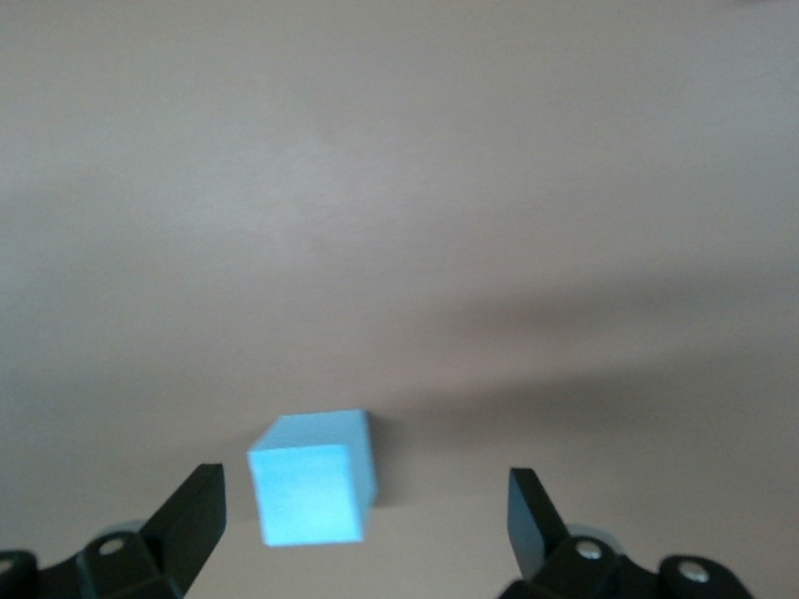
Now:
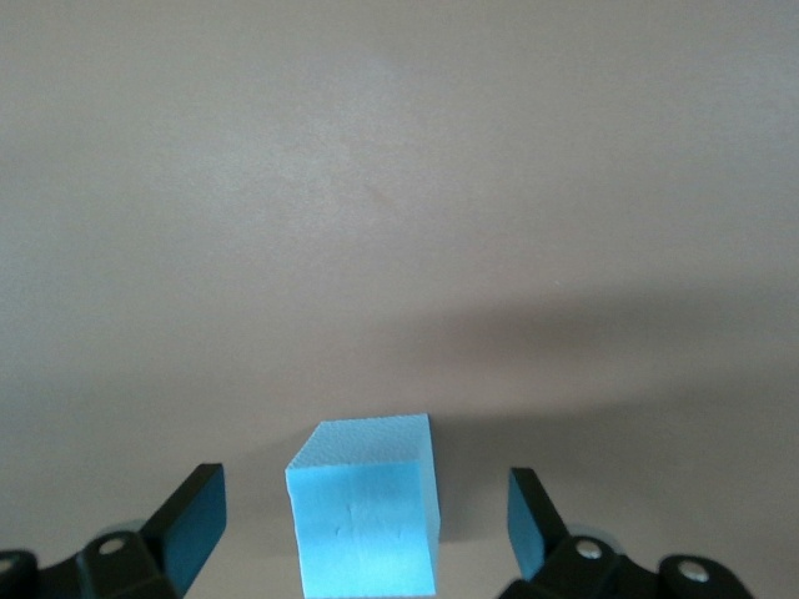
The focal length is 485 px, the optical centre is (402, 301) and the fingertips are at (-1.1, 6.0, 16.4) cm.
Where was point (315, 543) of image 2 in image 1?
[273, 505]
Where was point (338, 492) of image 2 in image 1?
[287, 467]
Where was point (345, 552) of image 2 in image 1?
[293, 511]
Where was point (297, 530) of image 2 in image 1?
[260, 497]
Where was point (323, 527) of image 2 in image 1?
[280, 493]
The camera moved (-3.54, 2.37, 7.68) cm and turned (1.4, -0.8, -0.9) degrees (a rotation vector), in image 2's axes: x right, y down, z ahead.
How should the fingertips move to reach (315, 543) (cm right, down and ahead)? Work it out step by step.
Match in image 1: (273, 505)
Lens distortion: small
Corrected for the turn = (273, 505) rotated by (-1.4, 0.8, 0.9) degrees = (276, 516)
Disparity in x = 276 − 315 = -39 px
Pixels from centre = 276 − 402 = -126 px
Depth = (focal length × move right − pixels from centre × move ahead) / disparity = (485 × (-3.54) − (-126) × 7.68) / (-39) = (-1716.9 − (-967.68)) / (-39) = -749.22 / (-39) = 19.2 cm
Right of the camera = (x − centre x) × depth / focal length = (315 − 402) × 19.2 / 485 = -3.4 cm
Down from the camera = (y − centre y) × depth / focal length = (543 − 301) × 19.2 / 485 = 9.6 cm
Offset = (right, down, depth) − fingertips = (-3.4, 9.6, 19.2) − (-1.1, 6.0, 16.4) = (-2.3, 3.6, 2.8) cm
Between the fingers? no
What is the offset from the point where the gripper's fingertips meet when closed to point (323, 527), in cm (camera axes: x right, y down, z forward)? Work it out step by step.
Match in image 1: (280, 493)
Lens distortion: small
Corrected for the turn = (280, 493) rotated by (-1.4, 0.8, 0.9) degrees = (283, 504)
Disparity in x = 283 − 323 = -40 px
Pixels from centre = 283 − 402 = -119 px
Depth = (focal length × move right − pixels from centre × move ahead) / disparity = (485 × (-3.54) − (-119) × 7.68) / (-40) = (-1716.9 − (-913.92)) / (-40) = -802.98 / (-40) = 20.1 cm
Right of the camera = (x − centre x) × depth / focal length = (323 − 402) × 20.1 / 485 = -3.3 cm
Down from the camera = (y − centre y) × depth / focal length = (527 − 301) × 20.1 / 485 = 9.4 cm
Offset = (right, down, depth) − fingertips = (-3.3, 9.4, 20.1) − (-1.1, 6.0, 16.4) = (-2.2, 3.4, 3.7) cm
Between the fingers? no
